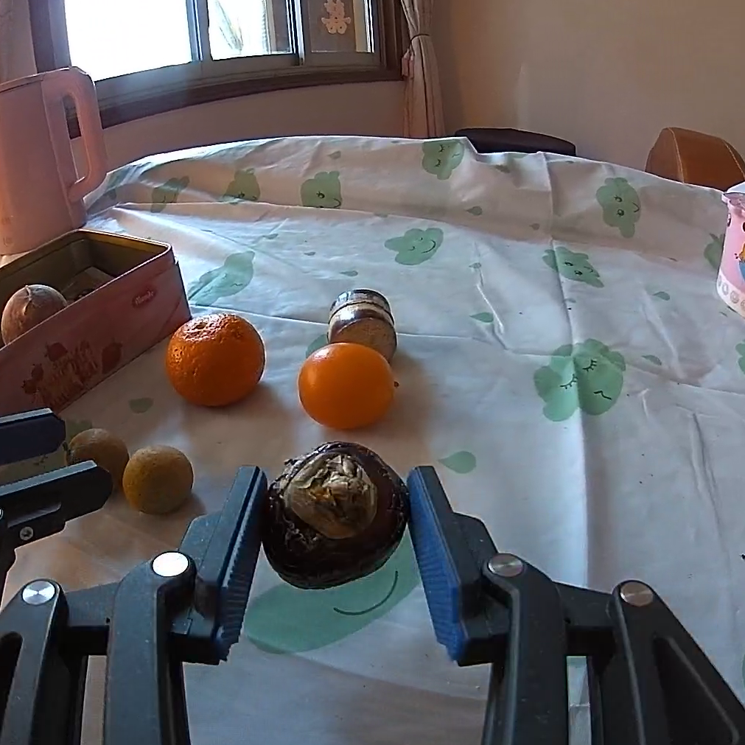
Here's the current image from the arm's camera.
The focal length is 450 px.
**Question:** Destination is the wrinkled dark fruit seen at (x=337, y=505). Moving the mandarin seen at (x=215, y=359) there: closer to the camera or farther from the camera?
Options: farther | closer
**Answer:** closer

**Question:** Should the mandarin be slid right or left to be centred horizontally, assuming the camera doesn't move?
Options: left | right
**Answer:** right

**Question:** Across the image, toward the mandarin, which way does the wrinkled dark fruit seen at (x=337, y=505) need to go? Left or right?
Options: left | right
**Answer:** left

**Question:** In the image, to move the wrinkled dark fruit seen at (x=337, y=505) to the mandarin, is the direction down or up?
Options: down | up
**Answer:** up

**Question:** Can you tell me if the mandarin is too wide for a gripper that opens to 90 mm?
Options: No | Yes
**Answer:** No

